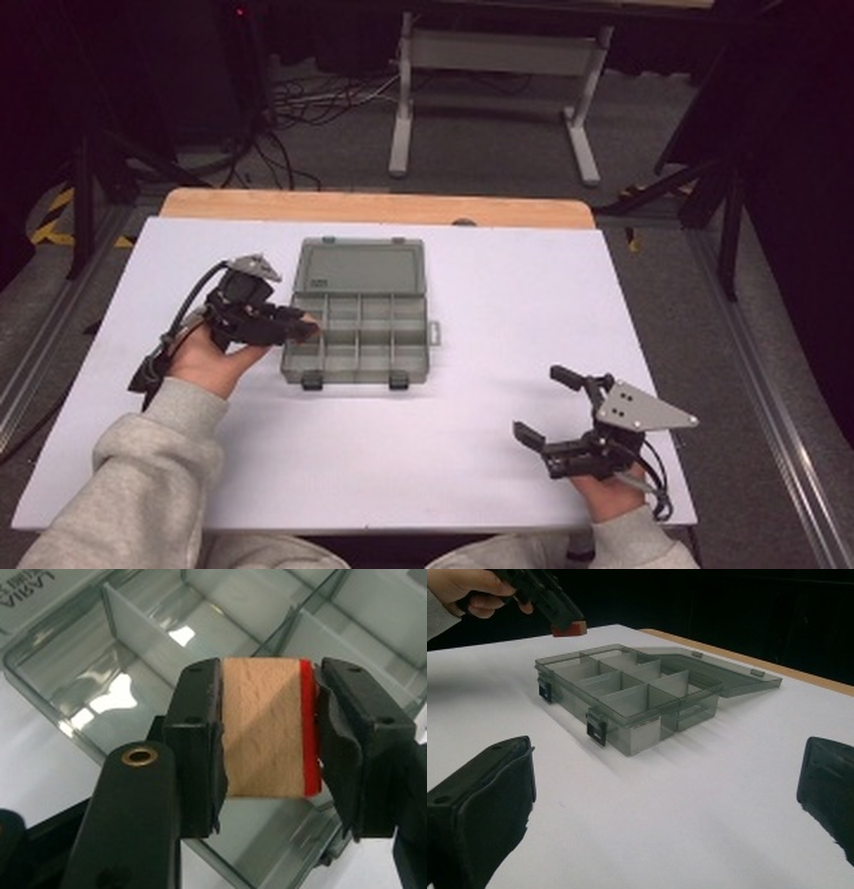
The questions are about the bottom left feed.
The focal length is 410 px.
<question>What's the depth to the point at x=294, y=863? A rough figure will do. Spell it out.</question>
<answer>Seventeen centimetres.</answer>
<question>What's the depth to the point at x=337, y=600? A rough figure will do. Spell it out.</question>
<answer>Twenty-one centimetres.</answer>
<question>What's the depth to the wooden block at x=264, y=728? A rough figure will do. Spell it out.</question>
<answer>Ten centimetres.</answer>
